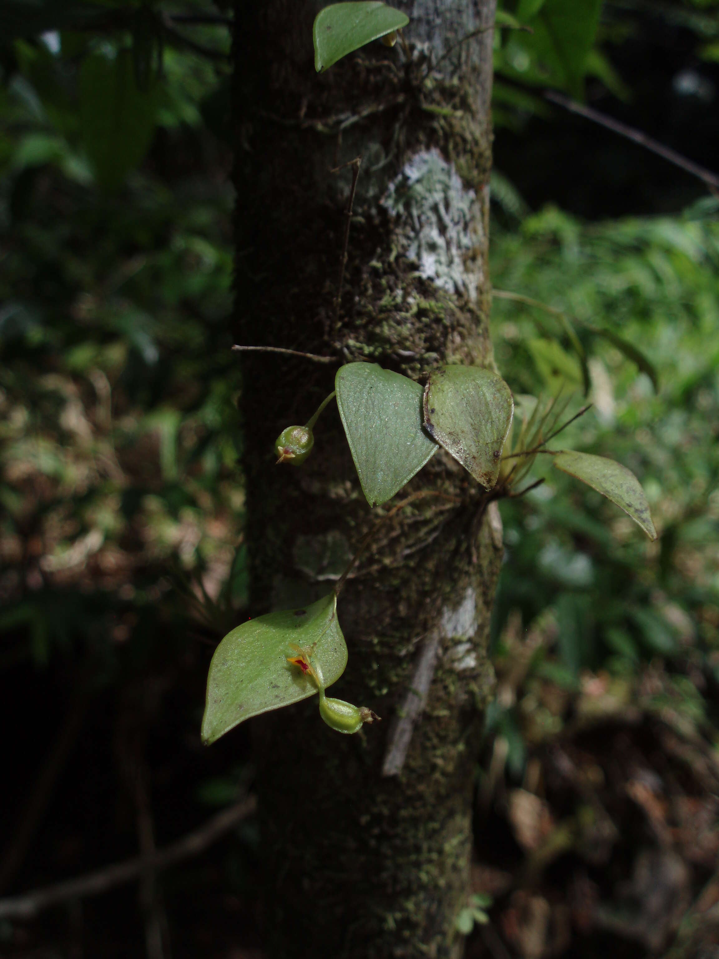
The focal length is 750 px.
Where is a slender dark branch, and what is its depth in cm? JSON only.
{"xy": [347, 229], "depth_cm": 22.9}
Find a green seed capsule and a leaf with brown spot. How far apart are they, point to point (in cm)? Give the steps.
Green seed capsule: pixel (344, 715), depth ≈ 20.6 cm
Leaf with brown spot: pixel (470, 417), depth ≈ 20.6 cm
Difference across the image ≈ 8.9 cm
Depth difference = 20.6 - 20.6 = 0.0 cm
Distance = √(difference across the image² + depth difference²) = √(8.9² + 0.0²) = 8.9 cm
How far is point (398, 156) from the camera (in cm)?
24.0
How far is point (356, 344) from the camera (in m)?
0.243
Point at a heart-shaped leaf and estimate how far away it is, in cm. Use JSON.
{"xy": [383, 428], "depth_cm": 19.9}
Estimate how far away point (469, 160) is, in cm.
25.9
